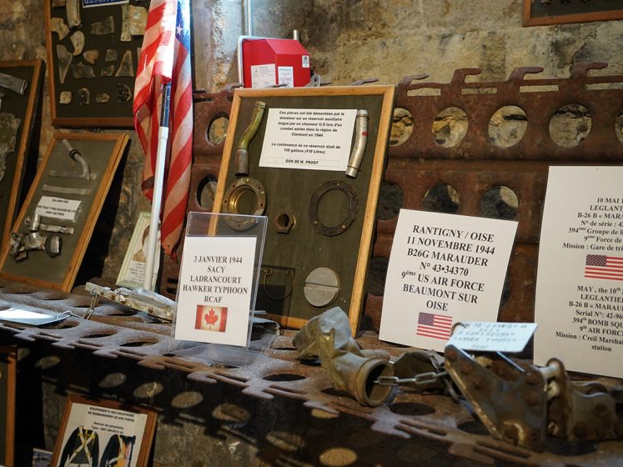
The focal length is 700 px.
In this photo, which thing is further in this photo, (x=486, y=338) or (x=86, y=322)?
(x=86, y=322)

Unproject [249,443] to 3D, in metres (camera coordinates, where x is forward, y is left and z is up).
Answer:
(2.18, 0.19, -0.66)

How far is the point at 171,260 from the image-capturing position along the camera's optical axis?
224 centimetres

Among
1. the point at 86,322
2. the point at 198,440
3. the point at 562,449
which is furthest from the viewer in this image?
the point at 198,440

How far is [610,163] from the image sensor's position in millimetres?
1630

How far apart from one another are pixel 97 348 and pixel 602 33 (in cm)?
171

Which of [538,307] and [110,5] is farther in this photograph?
[110,5]

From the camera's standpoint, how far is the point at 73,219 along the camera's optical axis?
94.5 inches

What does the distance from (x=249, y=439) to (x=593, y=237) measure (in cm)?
121

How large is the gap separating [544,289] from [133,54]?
165 cm

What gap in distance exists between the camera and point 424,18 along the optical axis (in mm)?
2469

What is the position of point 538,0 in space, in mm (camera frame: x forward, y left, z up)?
(2210, -717, 737)

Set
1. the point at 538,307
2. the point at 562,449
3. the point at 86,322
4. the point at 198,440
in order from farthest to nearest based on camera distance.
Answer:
the point at 198,440 → the point at 86,322 → the point at 538,307 → the point at 562,449

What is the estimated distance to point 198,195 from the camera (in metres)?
2.28

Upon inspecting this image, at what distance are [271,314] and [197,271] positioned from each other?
32cm

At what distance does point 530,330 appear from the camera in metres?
1.24

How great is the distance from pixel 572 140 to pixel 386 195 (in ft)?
2.03

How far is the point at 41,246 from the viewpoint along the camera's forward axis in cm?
241

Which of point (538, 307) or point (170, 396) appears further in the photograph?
point (170, 396)

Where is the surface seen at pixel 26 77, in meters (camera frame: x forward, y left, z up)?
(2.73, 1.12, 0.61)

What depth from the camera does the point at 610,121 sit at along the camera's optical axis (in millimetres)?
1630

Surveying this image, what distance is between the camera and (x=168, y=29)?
7.13 feet

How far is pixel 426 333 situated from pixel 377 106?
610mm
